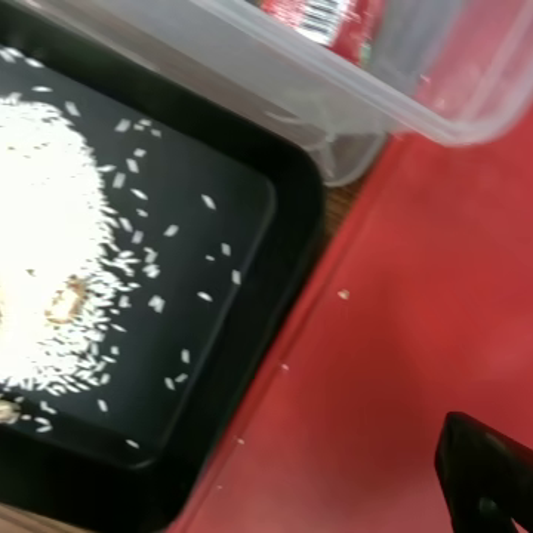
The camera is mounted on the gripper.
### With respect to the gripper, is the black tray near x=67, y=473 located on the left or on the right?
The black tray? left.

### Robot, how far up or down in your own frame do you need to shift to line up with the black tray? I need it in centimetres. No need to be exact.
Looks like 12 cm down.

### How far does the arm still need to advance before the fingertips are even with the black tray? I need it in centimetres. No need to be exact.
Something like 9 cm.

